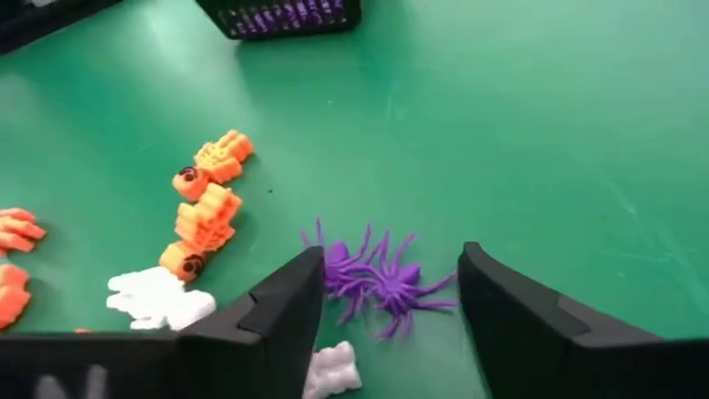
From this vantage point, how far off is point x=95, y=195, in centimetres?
~15.7 centimetres
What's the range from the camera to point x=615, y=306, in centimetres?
~9.0 centimetres
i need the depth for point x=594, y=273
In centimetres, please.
~9.5 centimetres
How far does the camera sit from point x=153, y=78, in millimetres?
~205 millimetres
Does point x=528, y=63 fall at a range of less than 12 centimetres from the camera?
no
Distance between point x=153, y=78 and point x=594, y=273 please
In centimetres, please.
~22.8 centimetres
